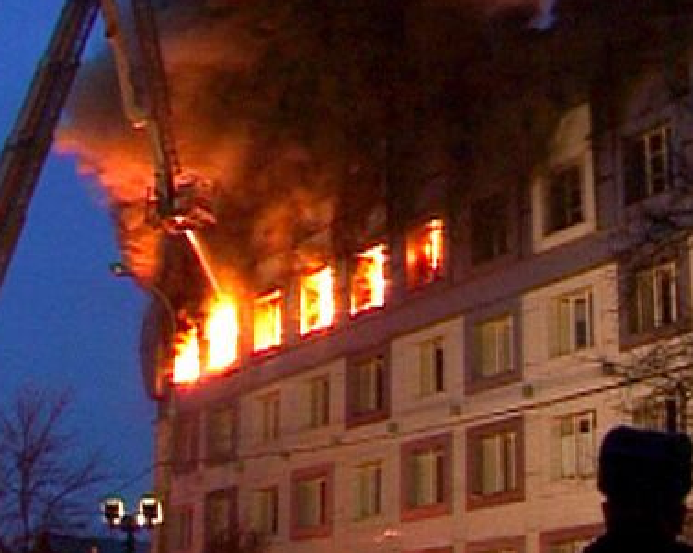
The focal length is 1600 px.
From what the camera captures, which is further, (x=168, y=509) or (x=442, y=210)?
(x=168, y=509)

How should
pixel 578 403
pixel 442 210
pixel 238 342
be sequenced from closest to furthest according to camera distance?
pixel 578 403 → pixel 442 210 → pixel 238 342

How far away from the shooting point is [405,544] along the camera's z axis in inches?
1430

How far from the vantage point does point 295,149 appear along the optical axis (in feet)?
132

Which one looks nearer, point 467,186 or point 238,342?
point 467,186

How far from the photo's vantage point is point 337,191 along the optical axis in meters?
40.3

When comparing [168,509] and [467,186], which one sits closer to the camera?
[467,186]

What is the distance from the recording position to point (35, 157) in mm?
29639

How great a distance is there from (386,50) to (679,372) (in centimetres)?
2375

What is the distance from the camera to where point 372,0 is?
39.4 m

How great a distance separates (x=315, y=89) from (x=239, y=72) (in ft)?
6.25

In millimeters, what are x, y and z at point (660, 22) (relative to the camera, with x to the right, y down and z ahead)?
(5937, -4792, 30439)

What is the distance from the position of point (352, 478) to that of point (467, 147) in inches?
343

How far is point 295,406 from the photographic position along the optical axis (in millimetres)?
42042

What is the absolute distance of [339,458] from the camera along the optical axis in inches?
1559

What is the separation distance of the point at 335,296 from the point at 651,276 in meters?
13.2

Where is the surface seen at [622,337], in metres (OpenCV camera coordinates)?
(5.16, 1.14, 30.10)

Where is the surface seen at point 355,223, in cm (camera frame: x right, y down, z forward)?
(23, -133, 3991)

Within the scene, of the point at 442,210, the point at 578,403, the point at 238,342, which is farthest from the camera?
the point at 238,342

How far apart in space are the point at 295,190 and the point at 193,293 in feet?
21.8

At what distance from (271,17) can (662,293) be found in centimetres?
1385

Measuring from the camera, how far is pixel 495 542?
33065 mm

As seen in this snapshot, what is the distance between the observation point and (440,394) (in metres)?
36.3
